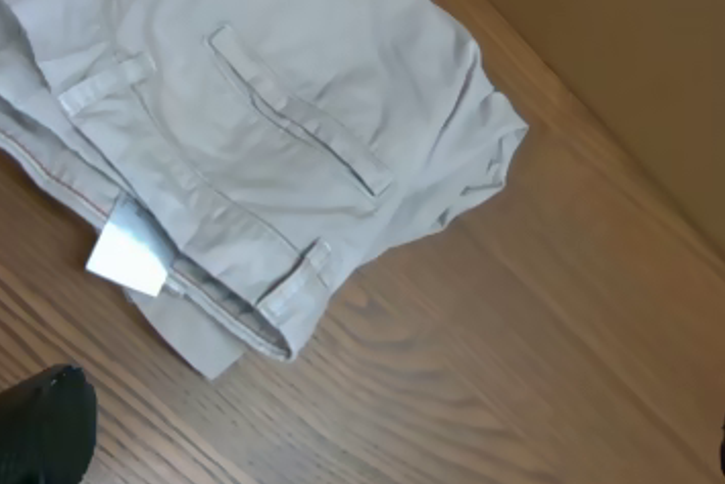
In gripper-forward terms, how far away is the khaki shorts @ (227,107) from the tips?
approx. 28.2 centimeters
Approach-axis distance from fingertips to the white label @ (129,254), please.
approx. 20.0 centimeters
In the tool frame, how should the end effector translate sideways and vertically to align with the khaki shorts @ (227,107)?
left: 10.5 centimeters; down: 6.1 centimeters
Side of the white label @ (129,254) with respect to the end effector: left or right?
left
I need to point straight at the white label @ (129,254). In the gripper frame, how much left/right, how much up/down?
left: 13.8 centimeters; down: 10.7 centimeters
